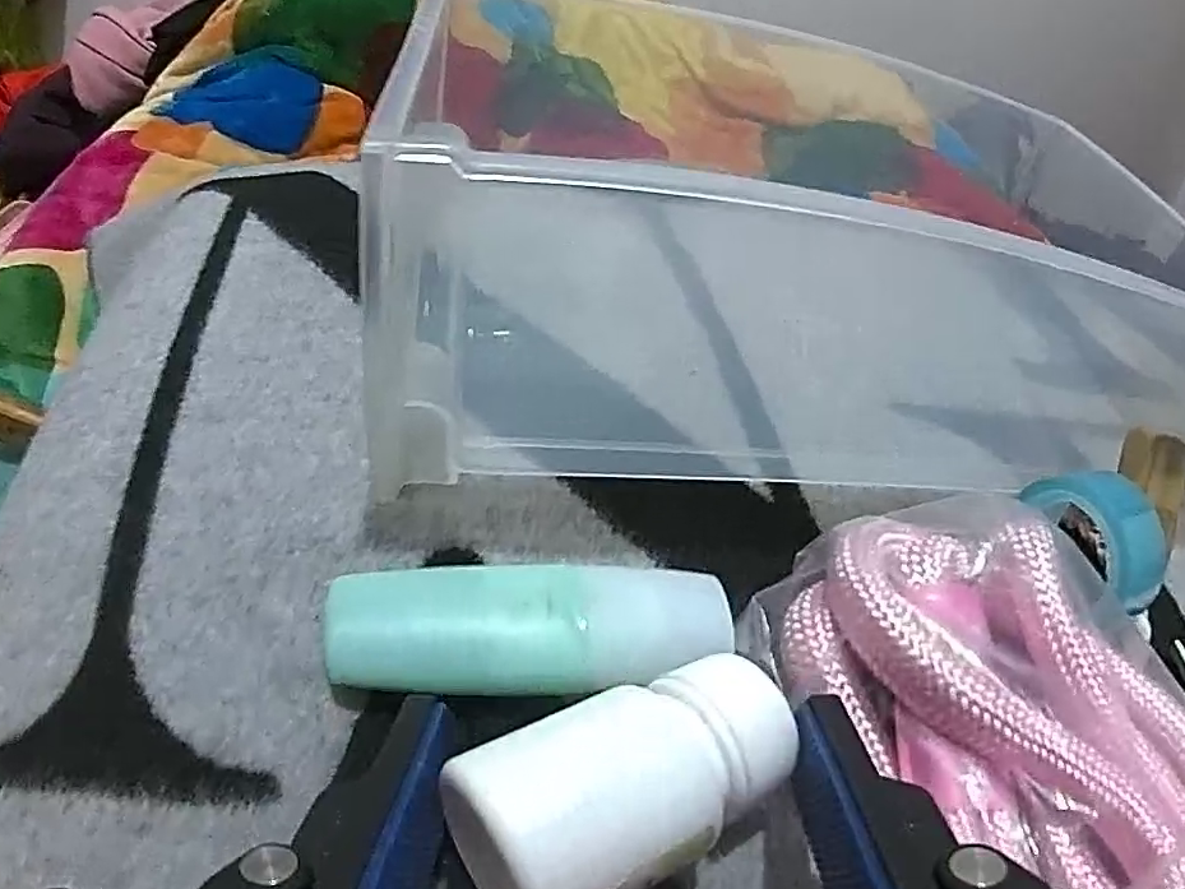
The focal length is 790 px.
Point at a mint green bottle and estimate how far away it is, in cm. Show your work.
Pixel: (498, 631)
Edge pixels: (323, 630), (731, 630)
Size in pixels = 731 − 323 = 408 px
Actual size ≈ 7.0 cm
Distance from the camera = focal length × actual size ÷ size in pixels = 790 × 7.0 ÷ 408 = 13.6 cm
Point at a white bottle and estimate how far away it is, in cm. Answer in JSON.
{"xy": [612, 804], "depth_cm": 9.6}
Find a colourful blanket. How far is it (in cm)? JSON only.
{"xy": [322, 75], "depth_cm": 54.1}
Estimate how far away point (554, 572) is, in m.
0.137
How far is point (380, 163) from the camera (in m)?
0.104
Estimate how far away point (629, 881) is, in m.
0.097
